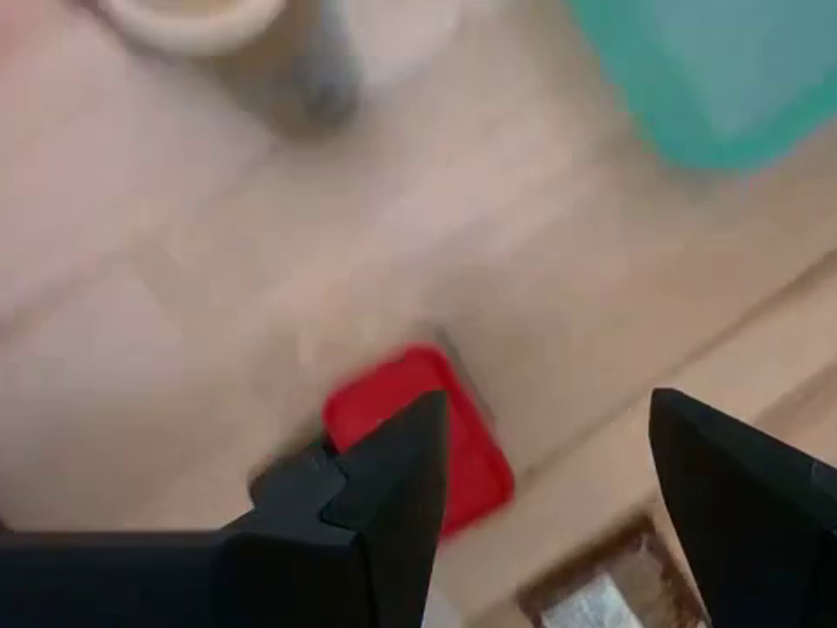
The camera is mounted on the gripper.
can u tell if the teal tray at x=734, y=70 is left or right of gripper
Right
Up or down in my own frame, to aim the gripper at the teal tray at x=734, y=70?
Up
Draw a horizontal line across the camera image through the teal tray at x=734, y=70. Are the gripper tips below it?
Yes
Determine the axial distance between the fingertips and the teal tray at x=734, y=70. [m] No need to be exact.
0.20 meters
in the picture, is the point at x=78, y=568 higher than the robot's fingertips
No
